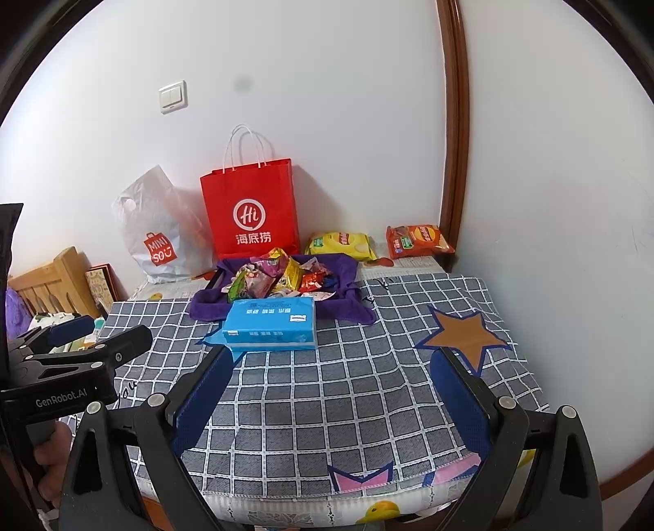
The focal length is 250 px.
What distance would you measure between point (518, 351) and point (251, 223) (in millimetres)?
676

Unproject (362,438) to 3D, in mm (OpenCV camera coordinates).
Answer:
(40, 210, 282)

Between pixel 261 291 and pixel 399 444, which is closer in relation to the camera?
pixel 399 444

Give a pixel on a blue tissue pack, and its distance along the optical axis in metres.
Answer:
[272,323], 0.399 metres

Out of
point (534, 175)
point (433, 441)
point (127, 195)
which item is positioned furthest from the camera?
point (127, 195)

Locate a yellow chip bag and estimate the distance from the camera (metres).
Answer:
(341, 244), 0.687 metres

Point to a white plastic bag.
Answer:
(157, 229)

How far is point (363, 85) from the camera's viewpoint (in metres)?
0.525

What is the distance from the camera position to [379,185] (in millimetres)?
693

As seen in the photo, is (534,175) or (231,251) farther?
(231,251)

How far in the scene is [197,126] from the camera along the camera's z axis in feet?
1.744

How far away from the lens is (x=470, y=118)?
0.524 meters

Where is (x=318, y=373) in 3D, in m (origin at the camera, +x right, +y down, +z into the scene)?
(-0.022, 0.150, 0.379)

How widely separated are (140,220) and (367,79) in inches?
27.68

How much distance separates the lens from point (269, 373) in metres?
0.375

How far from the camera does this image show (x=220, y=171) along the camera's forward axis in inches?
24.08

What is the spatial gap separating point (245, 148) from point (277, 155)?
0.091 metres

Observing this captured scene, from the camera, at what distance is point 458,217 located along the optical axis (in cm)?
70.2

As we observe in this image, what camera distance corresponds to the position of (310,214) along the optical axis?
0.722 m

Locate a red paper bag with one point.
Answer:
[251, 208]

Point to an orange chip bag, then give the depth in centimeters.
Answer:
[417, 241], 69.8 centimeters

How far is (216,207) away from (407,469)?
660mm
